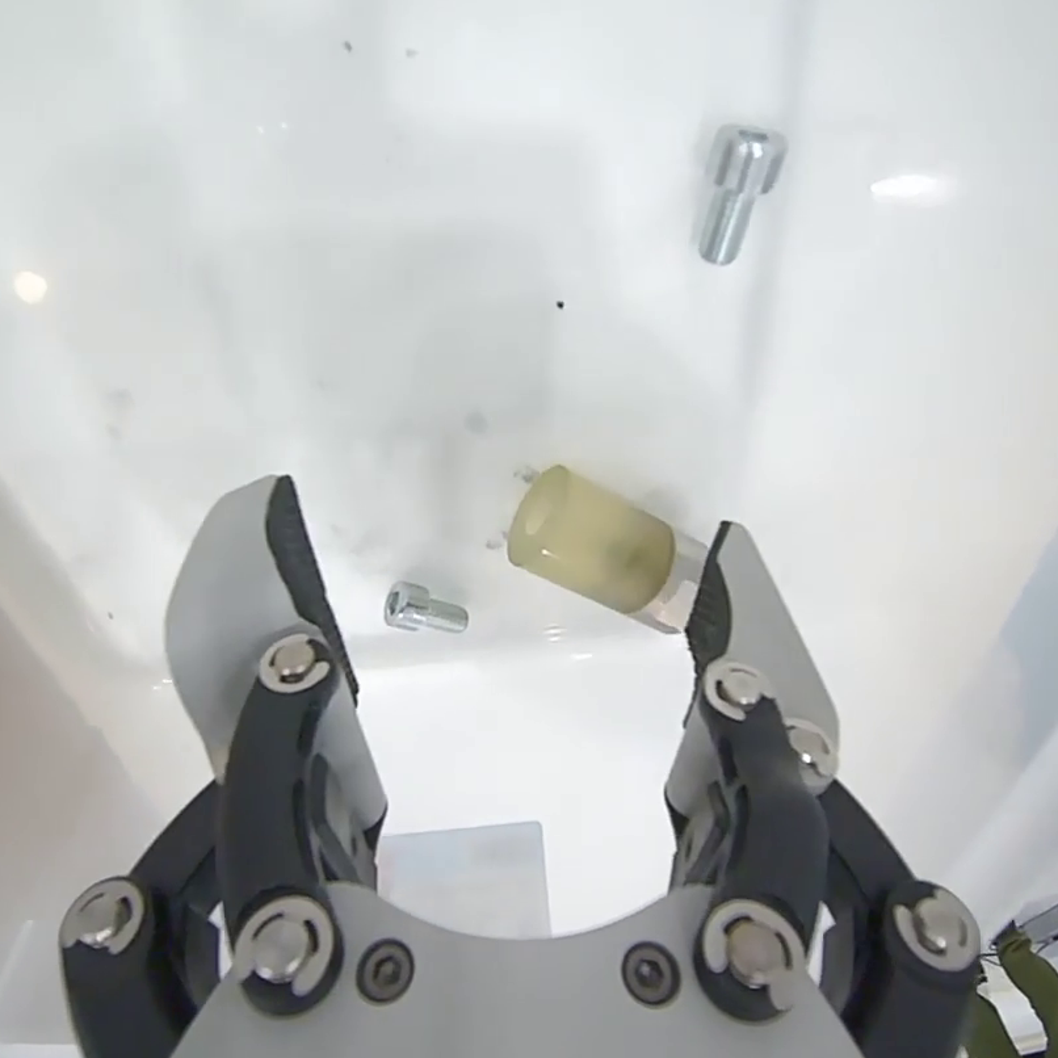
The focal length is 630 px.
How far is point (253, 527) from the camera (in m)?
0.106
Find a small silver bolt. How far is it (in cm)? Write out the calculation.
Position in the image: (424, 608)
Endpoints: (385, 605), (465, 609)
Span in pixels = sqrt((465 - 385)^2 + (609 - 605)^2) = 80 px
Real span: about 2.2 cm
Depth = focal length * real span / span in pixels = 630 * 2.2 / 80 = 17.3 cm
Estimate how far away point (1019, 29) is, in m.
0.098
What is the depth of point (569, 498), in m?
0.138
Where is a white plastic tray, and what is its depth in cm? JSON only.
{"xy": [91, 156], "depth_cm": 10.7}
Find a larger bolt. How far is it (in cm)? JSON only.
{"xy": [737, 192], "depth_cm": 11.2}
